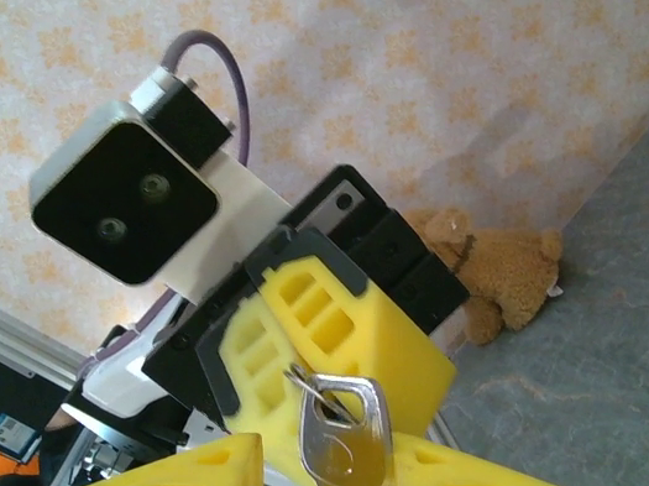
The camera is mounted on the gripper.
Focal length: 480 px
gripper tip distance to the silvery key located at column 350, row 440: 0.7 centimetres
